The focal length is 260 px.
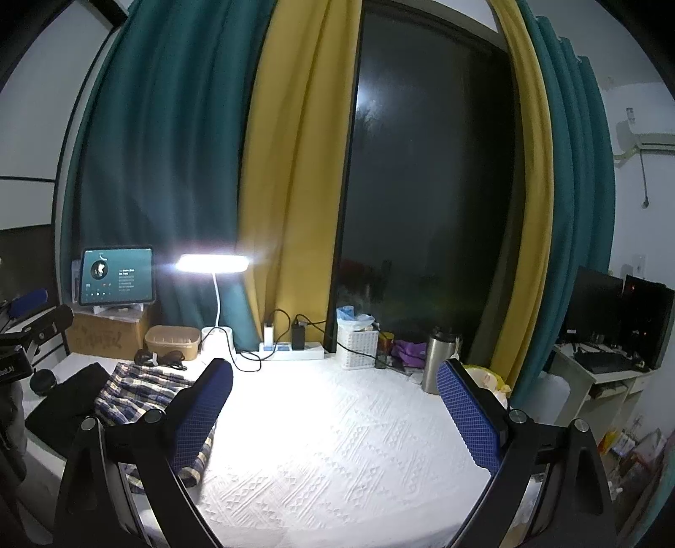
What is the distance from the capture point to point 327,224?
0.66 metres

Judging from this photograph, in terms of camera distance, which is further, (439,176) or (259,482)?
(439,176)

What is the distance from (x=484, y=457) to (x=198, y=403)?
0.326 feet

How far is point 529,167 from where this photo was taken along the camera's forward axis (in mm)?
621

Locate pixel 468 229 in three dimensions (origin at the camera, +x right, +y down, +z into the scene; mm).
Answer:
(469, -209, 813)

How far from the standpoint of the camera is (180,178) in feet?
1.89

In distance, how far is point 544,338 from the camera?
2.355 ft

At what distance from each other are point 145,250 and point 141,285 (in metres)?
0.11

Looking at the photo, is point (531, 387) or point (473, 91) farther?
point (531, 387)

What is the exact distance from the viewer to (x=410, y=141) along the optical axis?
28.24 inches

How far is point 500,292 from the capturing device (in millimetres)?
785

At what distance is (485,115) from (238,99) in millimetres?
883

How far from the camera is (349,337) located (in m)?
0.68

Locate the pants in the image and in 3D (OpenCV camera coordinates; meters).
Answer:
[139, 388], at (-0.390, 0.197, 0.379)

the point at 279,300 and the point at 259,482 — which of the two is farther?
the point at 279,300

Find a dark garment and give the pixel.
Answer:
(67, 405)

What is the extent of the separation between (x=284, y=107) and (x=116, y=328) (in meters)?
0.72

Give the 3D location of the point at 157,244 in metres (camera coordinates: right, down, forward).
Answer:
(-0.516, -0.130, 0.619)

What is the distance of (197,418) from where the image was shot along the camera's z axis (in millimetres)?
72
